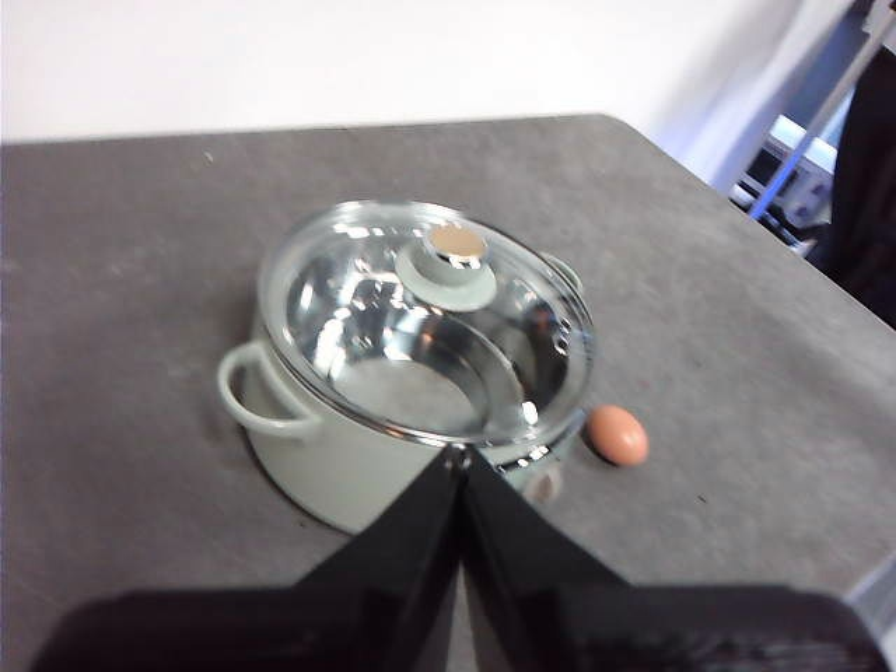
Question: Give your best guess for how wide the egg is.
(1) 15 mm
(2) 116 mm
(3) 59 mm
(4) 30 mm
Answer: 3

